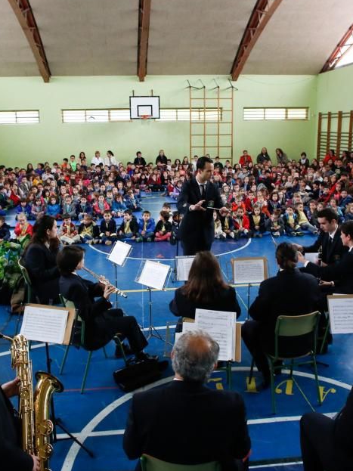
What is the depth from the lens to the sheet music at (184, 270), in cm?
620.3
